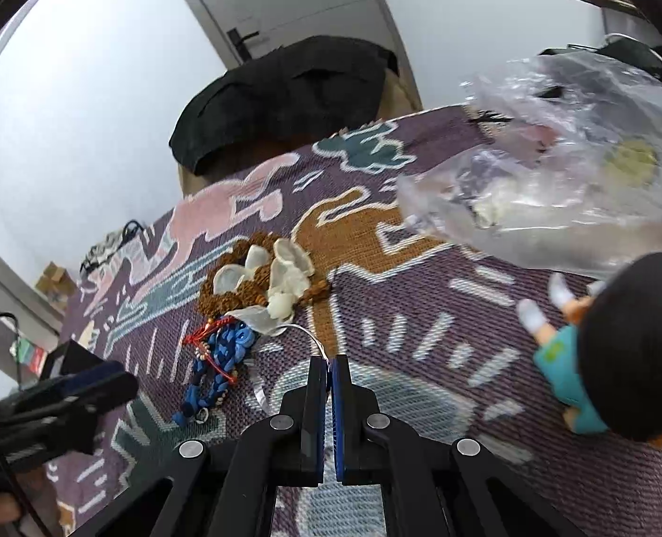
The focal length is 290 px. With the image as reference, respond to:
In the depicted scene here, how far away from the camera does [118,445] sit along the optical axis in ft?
0.566

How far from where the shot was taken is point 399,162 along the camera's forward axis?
0.916 ft

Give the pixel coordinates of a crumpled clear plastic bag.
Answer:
(558,193)

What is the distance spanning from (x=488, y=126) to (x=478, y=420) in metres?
0.305

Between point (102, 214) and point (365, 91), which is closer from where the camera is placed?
point (365, 91)

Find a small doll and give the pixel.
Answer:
[605,344]

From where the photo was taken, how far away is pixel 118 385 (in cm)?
13.0

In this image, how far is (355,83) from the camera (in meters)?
0.449

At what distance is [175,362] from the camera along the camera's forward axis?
0.701ft

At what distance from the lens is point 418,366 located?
0.143m

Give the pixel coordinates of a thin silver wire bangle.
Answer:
(318, 344)

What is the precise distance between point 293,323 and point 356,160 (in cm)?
20.5

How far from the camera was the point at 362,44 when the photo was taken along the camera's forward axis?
1.530ft

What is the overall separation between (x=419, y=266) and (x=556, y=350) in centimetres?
10.5

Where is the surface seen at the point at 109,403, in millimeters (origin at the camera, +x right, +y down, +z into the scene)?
(-133, 78, 122)

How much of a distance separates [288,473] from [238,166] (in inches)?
23.27

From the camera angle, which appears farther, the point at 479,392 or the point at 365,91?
the point at 365,91

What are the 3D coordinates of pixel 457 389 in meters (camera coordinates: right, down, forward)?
(0.064, 0.059, 0.126)

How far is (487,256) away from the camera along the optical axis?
0.563 feet

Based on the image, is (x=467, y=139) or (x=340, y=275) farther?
(x=467, y=139)
